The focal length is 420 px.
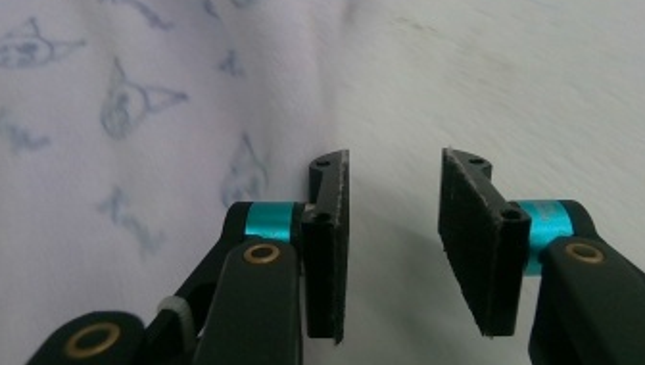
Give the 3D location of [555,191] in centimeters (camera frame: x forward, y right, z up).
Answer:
(11.3, 6.6, -0.2)

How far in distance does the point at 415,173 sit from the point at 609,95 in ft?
0.231

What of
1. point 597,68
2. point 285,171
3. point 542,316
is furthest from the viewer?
point 597,68

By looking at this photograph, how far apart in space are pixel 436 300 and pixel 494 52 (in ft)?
0.287

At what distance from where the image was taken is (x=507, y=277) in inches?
2.74

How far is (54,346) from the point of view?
0.056m

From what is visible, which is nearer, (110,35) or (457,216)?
(457,216)

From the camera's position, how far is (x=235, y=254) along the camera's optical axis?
69mm

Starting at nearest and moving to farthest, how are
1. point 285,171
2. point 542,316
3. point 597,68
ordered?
point 542,316 → point 285,171 → point 597,68

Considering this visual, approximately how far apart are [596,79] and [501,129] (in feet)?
0.131

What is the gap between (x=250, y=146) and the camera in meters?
0.110

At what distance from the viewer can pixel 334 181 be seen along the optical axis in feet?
0.266

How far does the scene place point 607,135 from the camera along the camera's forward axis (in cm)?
12.0

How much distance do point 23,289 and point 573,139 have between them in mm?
158

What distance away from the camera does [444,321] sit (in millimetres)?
100

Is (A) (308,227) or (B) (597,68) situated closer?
(A) (308,227)

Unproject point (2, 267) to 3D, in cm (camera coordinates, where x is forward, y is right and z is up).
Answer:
(11.7, -8.4, -2.3)

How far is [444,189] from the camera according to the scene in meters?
0.095

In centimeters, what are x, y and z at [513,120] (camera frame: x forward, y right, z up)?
(12.5, 5.9, 1.9)

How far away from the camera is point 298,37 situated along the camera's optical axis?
4.57 inches

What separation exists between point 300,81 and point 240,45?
2.8cm

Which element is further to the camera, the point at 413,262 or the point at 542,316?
the point at 413,262

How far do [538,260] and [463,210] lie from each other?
0.017m
